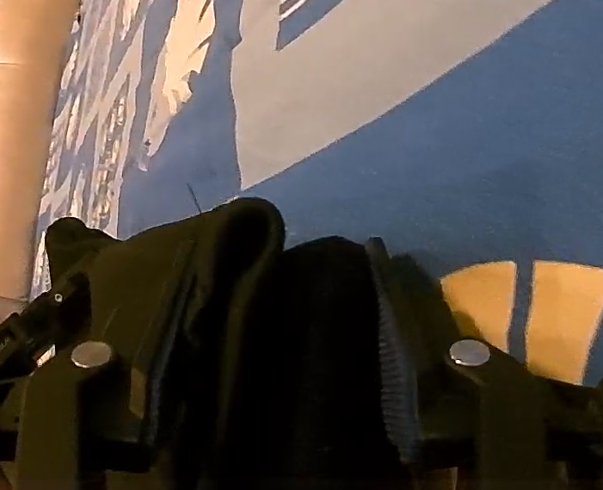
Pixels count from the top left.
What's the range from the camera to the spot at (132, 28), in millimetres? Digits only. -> 535
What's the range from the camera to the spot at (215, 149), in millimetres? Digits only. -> 254
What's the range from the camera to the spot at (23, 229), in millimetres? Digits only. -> 1223
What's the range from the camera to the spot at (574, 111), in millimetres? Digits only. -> 94
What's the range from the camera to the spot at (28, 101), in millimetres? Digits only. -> 1261
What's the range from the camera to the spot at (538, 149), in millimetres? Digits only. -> 102
